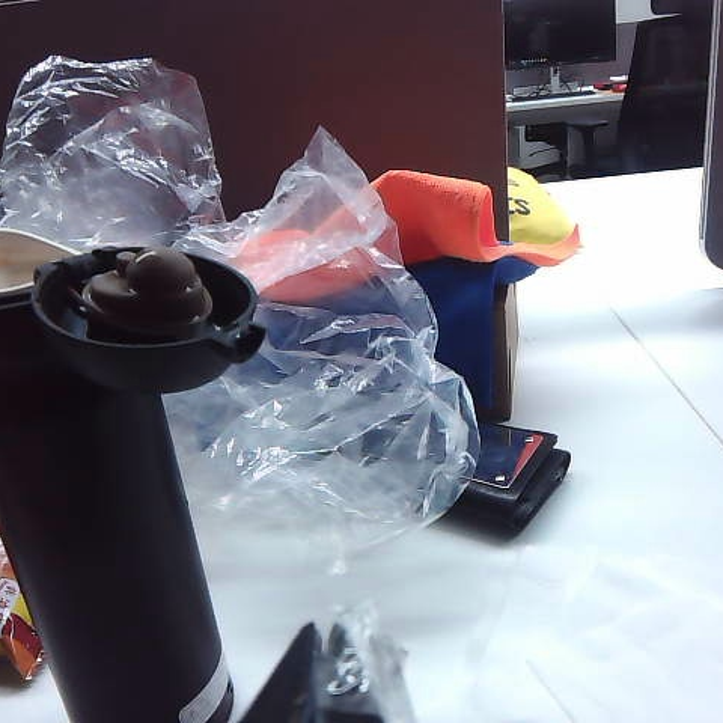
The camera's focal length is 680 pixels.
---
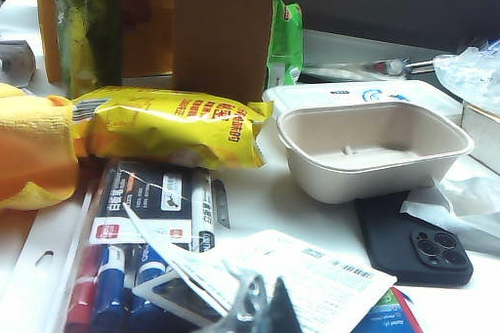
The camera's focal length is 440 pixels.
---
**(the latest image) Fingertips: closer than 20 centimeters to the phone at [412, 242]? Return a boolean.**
False

